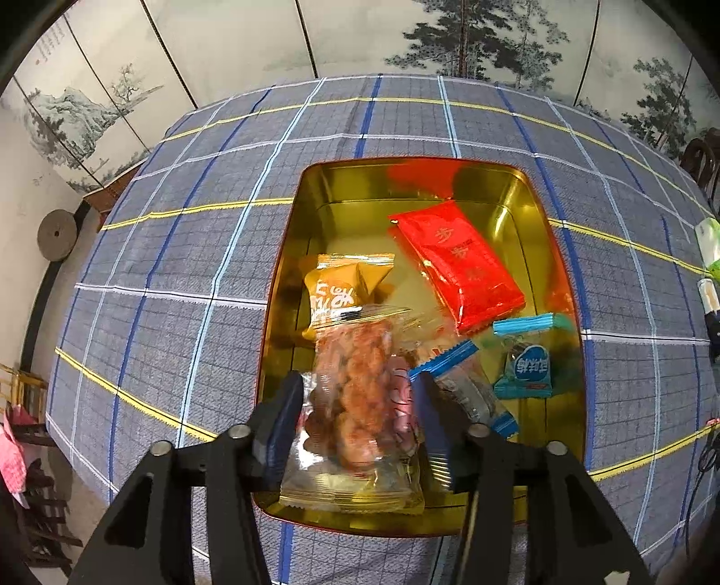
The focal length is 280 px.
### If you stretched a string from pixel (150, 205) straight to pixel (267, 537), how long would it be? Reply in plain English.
Straight line: 0.415 metres.

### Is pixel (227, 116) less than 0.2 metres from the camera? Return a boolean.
false

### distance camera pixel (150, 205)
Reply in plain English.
It's 0.301 metres away.

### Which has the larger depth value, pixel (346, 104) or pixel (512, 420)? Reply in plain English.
My answer is pixel (346, 104).

